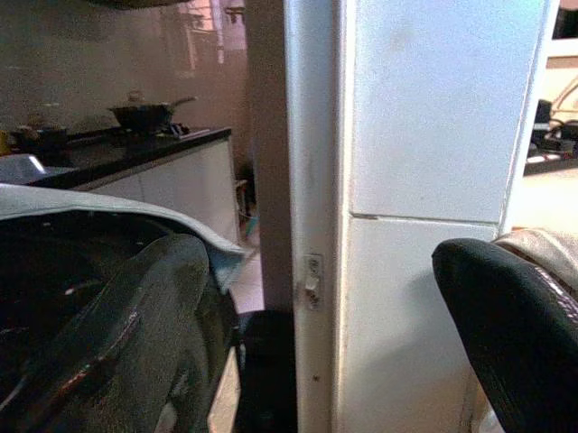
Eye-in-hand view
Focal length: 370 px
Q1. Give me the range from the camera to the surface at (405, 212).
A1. 12.6 inches

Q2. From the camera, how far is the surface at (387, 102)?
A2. 11.3 inches

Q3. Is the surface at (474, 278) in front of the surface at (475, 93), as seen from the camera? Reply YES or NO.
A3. YES

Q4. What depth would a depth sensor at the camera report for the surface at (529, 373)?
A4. 2.5 inches

